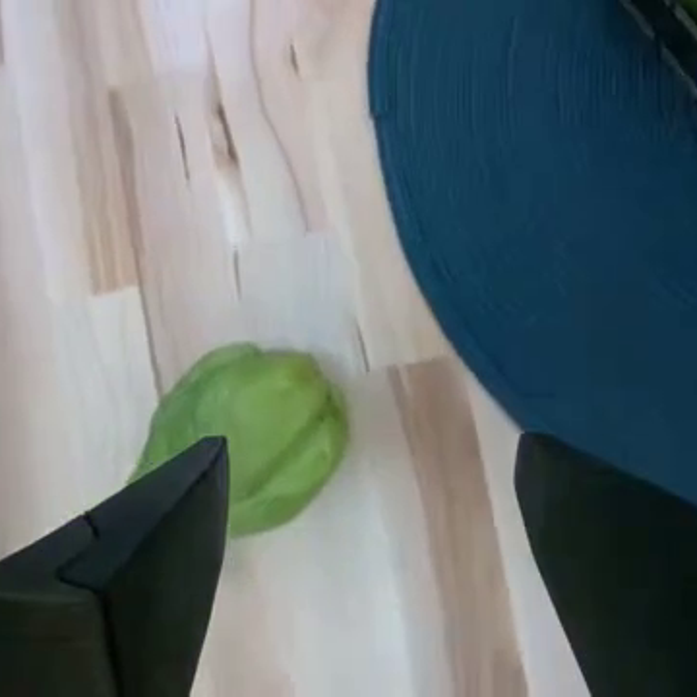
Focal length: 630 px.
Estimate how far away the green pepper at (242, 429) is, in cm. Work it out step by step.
True span ≈ 6.7 cm
Edges: (170, 391), (330, 477)
Span in pixels = √((330 − 170)² + (477 − 391)²) = 182 px
Depth = focal length × true span ÷ span in pixels = 630 × 6.7 ÷ 182 = 23.2 cm
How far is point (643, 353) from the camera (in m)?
0.24
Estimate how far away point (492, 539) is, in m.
0.25
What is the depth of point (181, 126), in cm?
28.0
